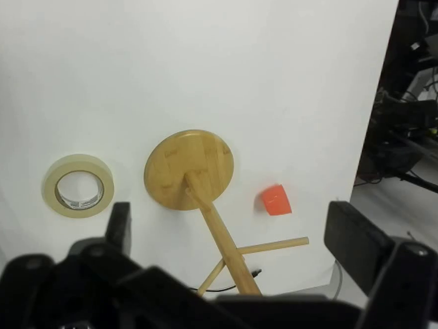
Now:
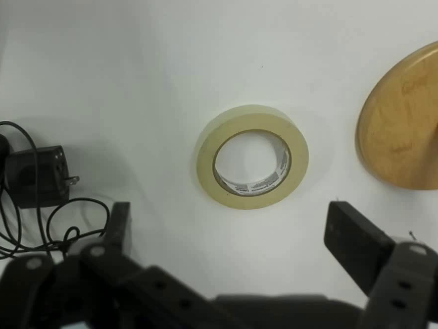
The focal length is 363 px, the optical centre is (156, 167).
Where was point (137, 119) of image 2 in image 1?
[5, 156]
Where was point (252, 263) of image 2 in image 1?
hidden
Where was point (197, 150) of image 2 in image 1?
[46, 179]
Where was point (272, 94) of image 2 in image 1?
[94, 149]
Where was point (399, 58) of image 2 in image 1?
[164, 138]
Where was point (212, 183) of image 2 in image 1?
[54, 201]
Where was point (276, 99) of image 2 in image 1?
[97, 152]
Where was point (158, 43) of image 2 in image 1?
[22, 112]
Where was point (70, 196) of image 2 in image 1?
out of view
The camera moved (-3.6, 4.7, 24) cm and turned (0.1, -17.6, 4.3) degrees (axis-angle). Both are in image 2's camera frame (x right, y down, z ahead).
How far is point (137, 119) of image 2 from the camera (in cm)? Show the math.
Same point in image 1: (5, 156)
Lens distortion: small
With the camera's turn undone = (5, 156) rotated by (-0.1, 17.6, -4.3) degrees = (124, 164)
Parallax in y = 164 − 119 = 45 px
Pixels from centre = 164 − 167 = -3 px
Depth = (focal length × move down − pixels from centre × move ahead) / parallax = (363 × 4.7 − (-3) × 24) / 45 = (1706.1 − (-72)) / 45 = 1778.1 / 45 = 39.5 cm
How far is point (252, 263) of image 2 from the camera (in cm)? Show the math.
Same point in image 1: hidden, so can't triangulate
Estimated depth ≈ 48.5 cm
